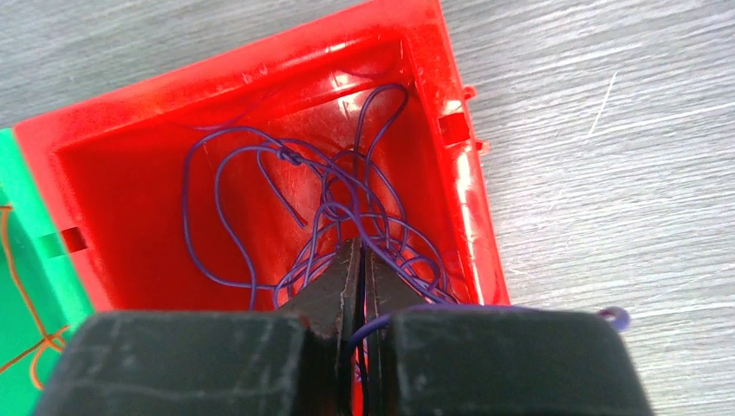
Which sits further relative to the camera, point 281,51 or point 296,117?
point 296,117

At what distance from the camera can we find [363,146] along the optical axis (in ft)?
0.548

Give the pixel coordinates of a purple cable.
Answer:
[227, 216]

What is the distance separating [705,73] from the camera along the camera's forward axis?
15.4cm

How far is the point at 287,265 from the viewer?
185 mm

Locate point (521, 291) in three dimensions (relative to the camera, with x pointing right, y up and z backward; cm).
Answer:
(7.3, -4.0, -18.1)

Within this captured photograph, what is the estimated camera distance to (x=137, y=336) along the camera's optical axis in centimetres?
3.3

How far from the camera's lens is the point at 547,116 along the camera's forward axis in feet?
0.534

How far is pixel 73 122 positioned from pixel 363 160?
0.103m

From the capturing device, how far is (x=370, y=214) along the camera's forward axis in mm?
171

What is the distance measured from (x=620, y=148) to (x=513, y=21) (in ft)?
0.237

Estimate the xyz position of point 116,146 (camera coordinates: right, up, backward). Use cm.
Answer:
(-8.0, 2.0, -11.7)

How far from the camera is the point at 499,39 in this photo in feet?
0.520

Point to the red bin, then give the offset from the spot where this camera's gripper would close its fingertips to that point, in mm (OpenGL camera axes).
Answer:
(217, 65), offset (-36, 53, 55)

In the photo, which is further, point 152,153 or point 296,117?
point 296,117

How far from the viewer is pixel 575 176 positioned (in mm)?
167

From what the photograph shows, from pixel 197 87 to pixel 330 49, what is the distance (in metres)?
0.036
